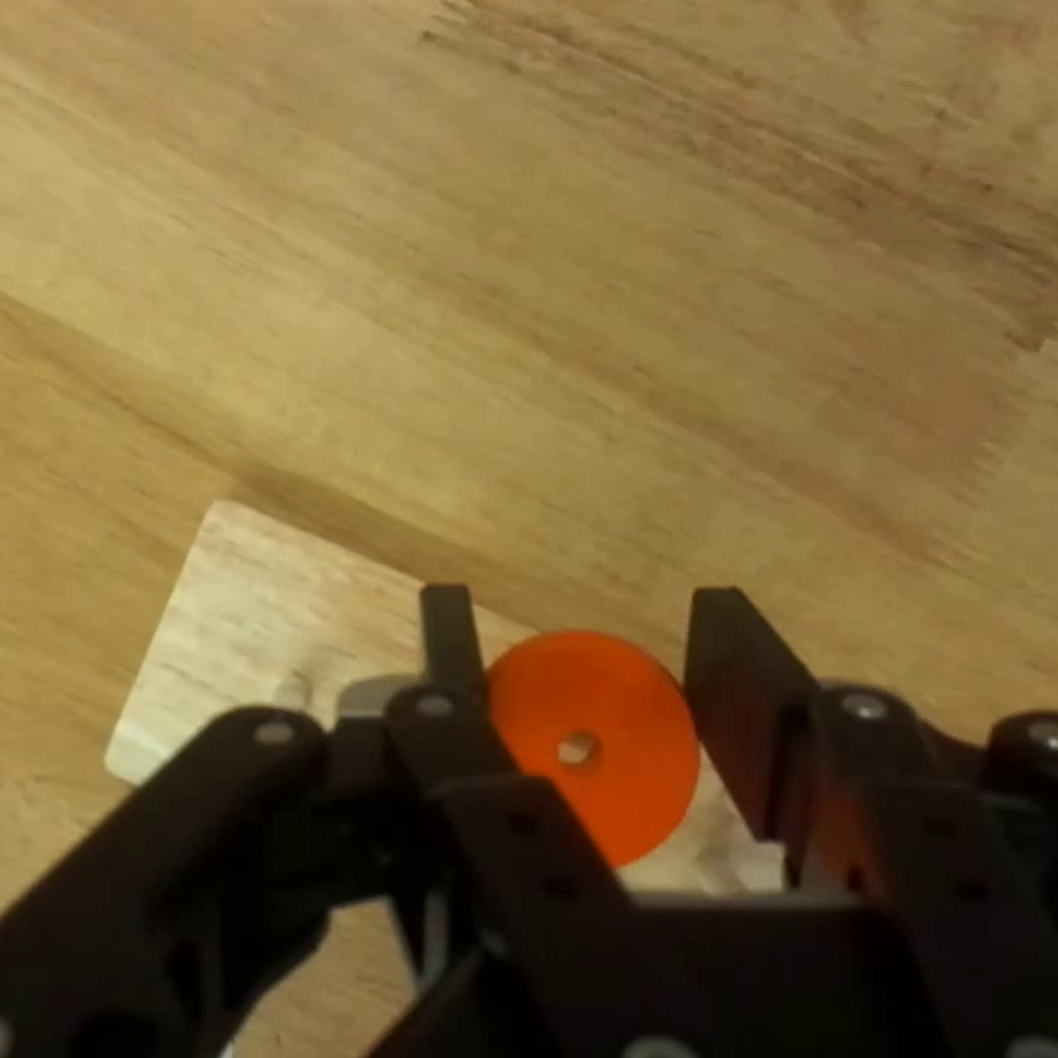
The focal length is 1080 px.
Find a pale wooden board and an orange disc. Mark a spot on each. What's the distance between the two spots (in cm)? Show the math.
Pale wooden board: pixel (293, 614), depth ≈ 19.4 cm
Orange disc: pixel (592, 717), depth ≈ 16.6 cm
Offset across the image ≈ 5.0 cm
Depth offset = 19.4 - 16.6 = 2.8 cm
Distance = sqrt(offset across the image^2 + depth offset^2) = sqrt(5.0^2 + 2.8^2) = 5.7 cm
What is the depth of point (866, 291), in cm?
20.4
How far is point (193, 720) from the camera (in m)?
0.19
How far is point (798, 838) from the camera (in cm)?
12.9
